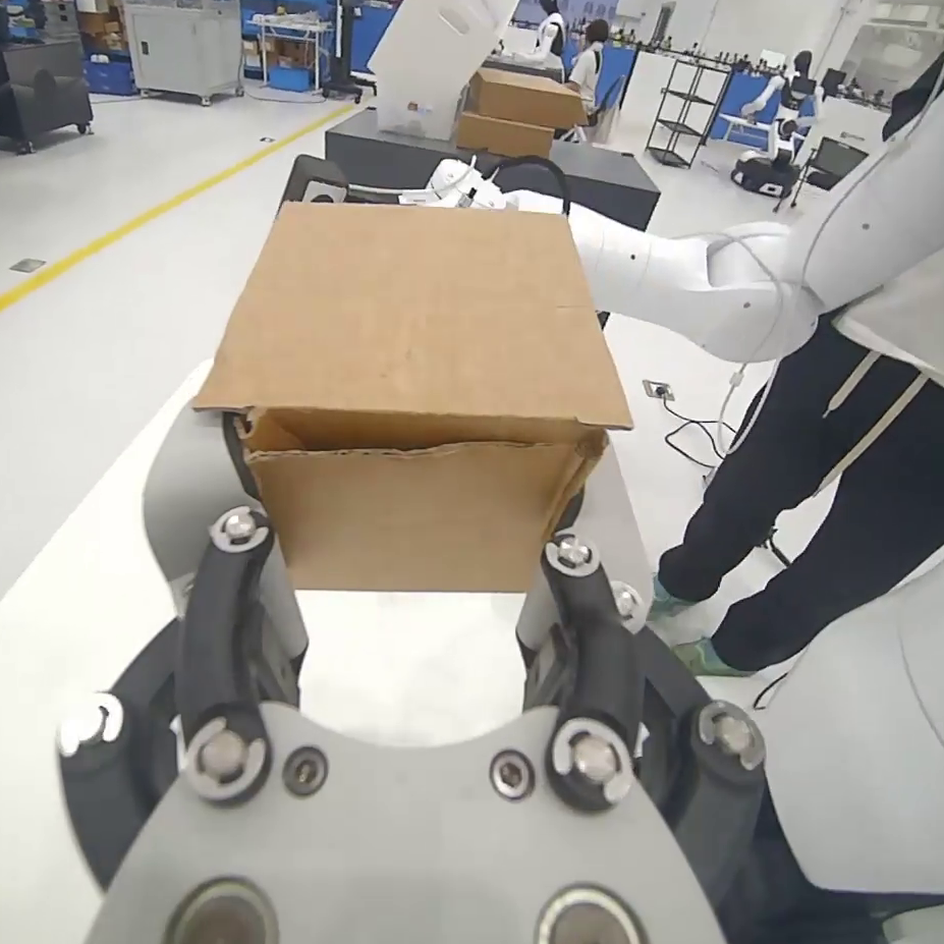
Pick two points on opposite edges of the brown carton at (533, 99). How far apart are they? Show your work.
Real span ≈ 25.1 cm
Edge pixels: (469, 88), (584, 108)
Span in the image = √((584 - 469)² + (108 - 88)²) = 117 px
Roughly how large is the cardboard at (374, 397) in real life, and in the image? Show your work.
Real span ≈ 8.4 cm
Edge pixels: (200, 392), (626, 406)
Span in the image = √((626 - 200)² + (406 - 392)²) = 426 px
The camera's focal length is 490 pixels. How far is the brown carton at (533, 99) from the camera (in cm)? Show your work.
Depth = focal length · real span / span in the image = 490 · 25.1 / 117 = 105.1 cm
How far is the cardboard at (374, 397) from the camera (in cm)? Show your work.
Depth = focal length · real span / span in the image = 490 · 8.4 / 426 = 9.7 cm
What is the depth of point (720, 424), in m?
1.995
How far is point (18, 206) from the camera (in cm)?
271.2
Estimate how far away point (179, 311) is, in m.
2.069
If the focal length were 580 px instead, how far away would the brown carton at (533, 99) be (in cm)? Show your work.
Depth = focal length · real span / span in the image = 580 · 25.1 / 117 = 124.4 cm
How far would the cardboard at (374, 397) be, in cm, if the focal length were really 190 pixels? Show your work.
Depth = focal length · real span / span in the image = 190 · 8.4 / 426 = 3.7 cm
